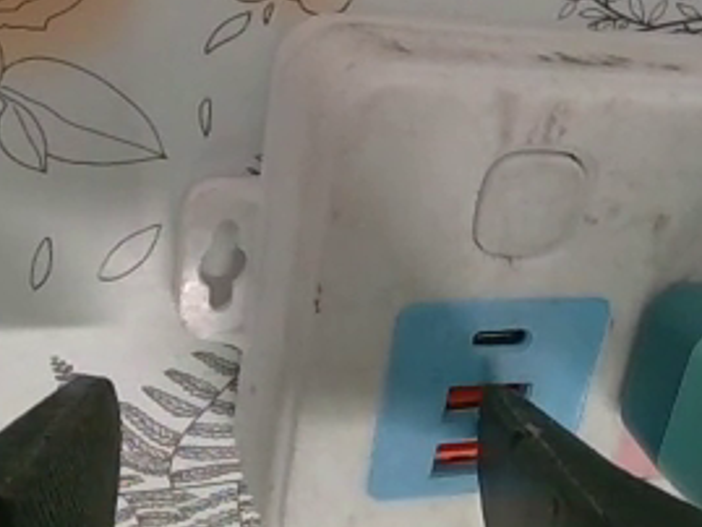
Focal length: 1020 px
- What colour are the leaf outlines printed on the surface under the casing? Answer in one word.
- Black
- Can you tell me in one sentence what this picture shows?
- Two dark gripper fingers reach over a worn white plastic casing with a blue panel of slots, lying on a white surface printed with leaf drawings.
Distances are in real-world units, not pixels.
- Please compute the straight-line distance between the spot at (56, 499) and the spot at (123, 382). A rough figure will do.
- 2 in
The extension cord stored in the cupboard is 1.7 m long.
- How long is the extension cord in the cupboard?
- The extension cord is 1.7 m long.
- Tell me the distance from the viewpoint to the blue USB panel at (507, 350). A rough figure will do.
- 6 in
